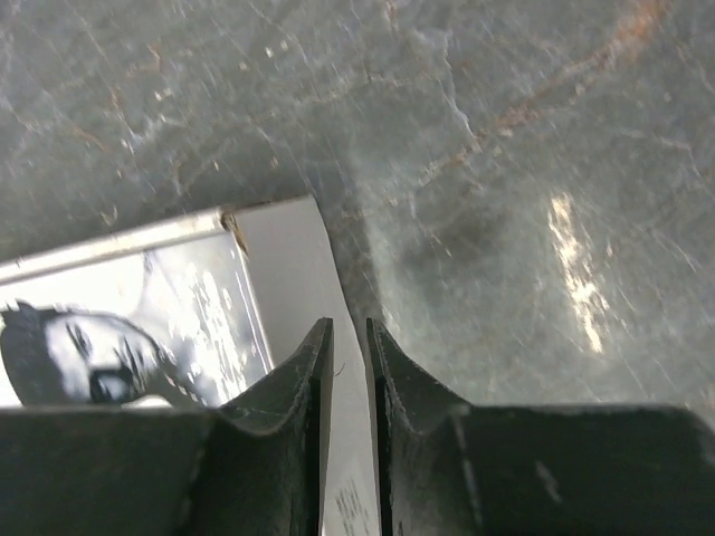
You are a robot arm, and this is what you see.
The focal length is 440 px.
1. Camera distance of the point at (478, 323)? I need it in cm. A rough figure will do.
18
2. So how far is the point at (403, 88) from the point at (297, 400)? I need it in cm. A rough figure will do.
13
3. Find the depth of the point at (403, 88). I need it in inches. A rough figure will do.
7
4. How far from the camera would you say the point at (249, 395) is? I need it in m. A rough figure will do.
0.08
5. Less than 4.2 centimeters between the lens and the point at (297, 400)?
No
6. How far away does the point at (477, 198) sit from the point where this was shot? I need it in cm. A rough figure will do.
17
